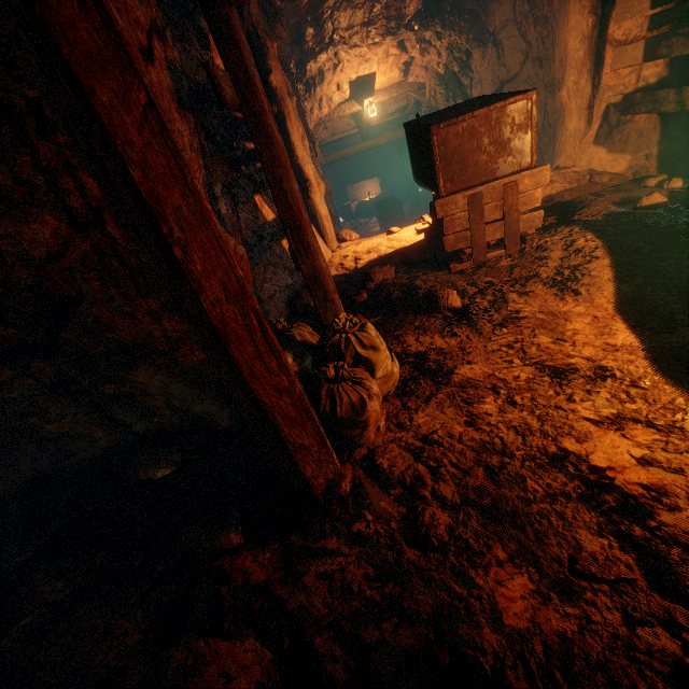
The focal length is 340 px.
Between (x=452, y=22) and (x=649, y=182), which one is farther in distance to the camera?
(x=452, y=22)

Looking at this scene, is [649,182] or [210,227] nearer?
[210,227]

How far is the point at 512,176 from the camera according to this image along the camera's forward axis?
3.53 meters

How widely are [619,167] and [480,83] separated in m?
5.45

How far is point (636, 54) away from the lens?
4172 millimetres

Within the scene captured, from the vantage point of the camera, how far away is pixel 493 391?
248 cm

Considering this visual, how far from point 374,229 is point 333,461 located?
1714 centimetres

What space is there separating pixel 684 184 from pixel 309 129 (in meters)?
7.05

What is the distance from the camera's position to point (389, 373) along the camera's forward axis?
8.22ft

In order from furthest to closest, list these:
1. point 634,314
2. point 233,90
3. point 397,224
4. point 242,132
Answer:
point 397,224, point 242,132, point 634,314, point 233,90

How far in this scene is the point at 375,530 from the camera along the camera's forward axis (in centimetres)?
185

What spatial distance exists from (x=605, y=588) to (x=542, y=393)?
1198mm

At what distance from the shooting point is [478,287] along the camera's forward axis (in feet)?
11.5

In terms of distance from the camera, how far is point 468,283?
3621mm

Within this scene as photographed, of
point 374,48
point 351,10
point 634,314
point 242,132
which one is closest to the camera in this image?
point 634,314

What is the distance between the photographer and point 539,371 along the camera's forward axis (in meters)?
2.48

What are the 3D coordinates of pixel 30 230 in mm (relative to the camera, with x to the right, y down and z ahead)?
(-1676, -607, 1840)

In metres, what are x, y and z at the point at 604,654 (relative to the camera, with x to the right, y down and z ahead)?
(0.91, 1.08, 1.21)

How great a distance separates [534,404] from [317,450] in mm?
1465

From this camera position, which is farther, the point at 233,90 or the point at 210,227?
the point at 233,90

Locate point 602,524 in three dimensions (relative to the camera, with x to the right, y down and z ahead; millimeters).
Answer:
(1155, 808, 1543)

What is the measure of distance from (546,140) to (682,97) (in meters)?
3.68

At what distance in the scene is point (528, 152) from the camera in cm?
352
